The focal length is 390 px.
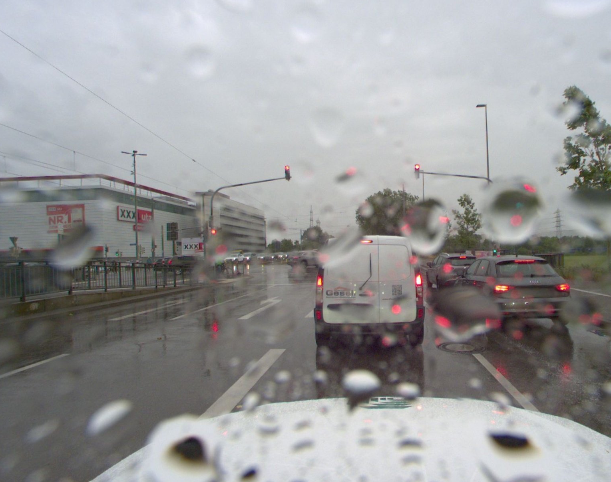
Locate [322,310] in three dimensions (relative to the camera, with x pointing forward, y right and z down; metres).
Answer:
(5.92, 0.31, 1.05)

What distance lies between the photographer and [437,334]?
552 centimetres

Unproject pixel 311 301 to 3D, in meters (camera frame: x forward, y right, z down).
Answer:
(5.91, 0.15, 0.91)

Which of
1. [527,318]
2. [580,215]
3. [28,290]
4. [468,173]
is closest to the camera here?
[527,318]

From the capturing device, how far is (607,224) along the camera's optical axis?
14.4 m

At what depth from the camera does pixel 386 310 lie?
569cm

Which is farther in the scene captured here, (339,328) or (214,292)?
(214,292)

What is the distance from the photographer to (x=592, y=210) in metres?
15.5

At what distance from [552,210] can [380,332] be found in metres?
19.5

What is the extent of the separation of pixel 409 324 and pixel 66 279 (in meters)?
10.2

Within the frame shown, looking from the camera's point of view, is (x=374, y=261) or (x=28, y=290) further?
(x=28, y=290)

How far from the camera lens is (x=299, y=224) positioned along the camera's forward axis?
6.05 meters

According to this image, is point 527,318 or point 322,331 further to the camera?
point 527,318

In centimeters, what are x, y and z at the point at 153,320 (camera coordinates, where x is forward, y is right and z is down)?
(1604, -558, 300)

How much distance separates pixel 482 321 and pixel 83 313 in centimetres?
1025

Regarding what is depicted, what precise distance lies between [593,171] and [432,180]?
9.29m

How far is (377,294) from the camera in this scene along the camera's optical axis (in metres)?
5.77

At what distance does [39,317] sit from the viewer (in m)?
10.3

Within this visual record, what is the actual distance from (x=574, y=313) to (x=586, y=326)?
39 centimetres

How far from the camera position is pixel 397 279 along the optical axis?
571cm

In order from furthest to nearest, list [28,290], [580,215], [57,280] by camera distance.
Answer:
[580,215] → [57,280] → [28,290]

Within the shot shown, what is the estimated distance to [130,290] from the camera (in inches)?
578

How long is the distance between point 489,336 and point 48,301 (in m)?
10.8
